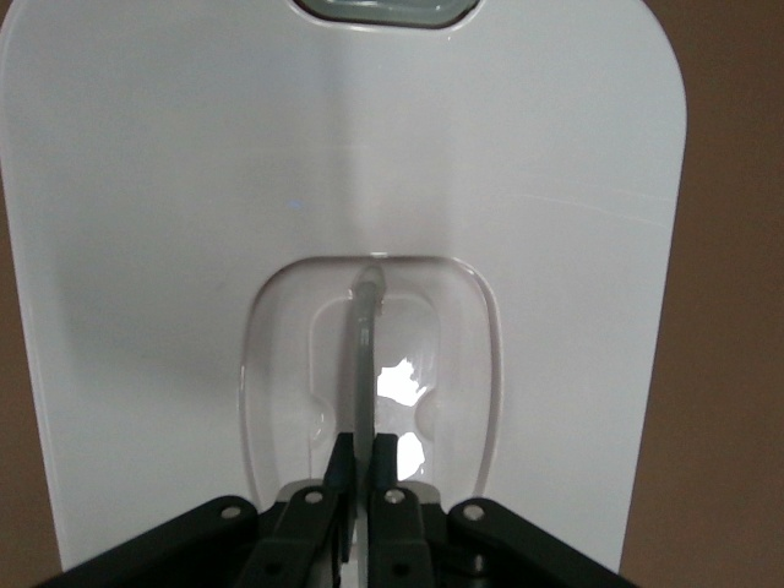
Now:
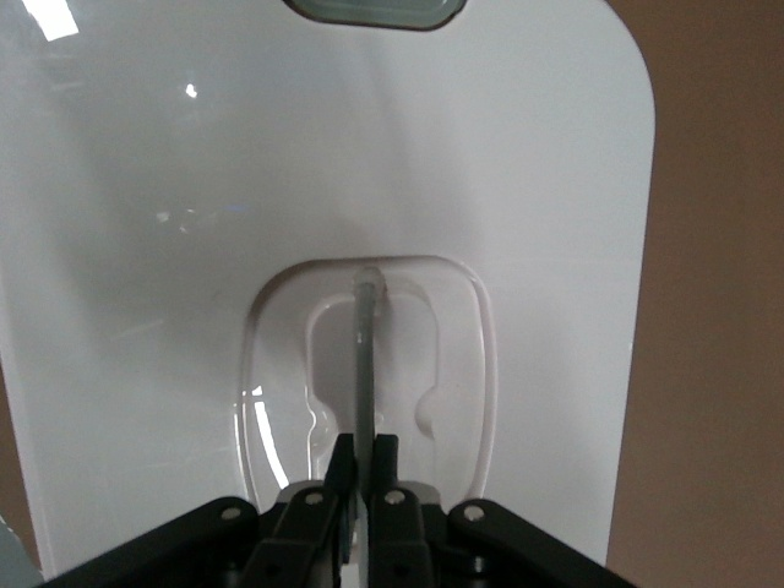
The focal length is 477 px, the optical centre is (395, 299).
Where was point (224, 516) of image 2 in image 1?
on the gripper
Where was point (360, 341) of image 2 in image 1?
moved
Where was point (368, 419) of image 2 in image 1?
moved
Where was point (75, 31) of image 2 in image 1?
out of view
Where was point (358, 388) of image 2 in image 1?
moved
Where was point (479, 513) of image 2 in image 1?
on the gripper
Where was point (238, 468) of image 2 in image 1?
moved
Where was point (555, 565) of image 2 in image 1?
on the gripper
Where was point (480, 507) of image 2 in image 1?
on the gripper
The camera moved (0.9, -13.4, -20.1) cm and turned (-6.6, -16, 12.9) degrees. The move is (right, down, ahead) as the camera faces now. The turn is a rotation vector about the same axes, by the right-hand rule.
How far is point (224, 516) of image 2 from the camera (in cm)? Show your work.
Match in image 1: it moves with the camera, so can't triangulate
Estimated depth ~ 10.9 cm
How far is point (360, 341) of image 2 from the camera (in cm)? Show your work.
Match in image 1: it moved, so can't triangulate
Estimated depth ~ 17.7 cm
